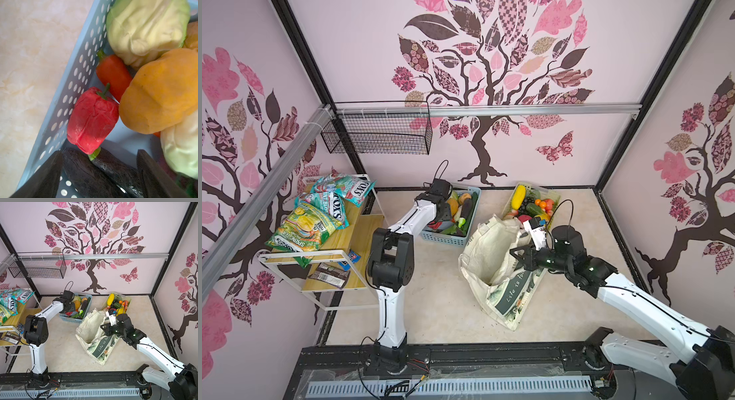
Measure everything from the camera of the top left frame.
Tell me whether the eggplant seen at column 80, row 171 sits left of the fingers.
Yes.
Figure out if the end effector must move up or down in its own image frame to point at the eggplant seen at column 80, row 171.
The answer is down.
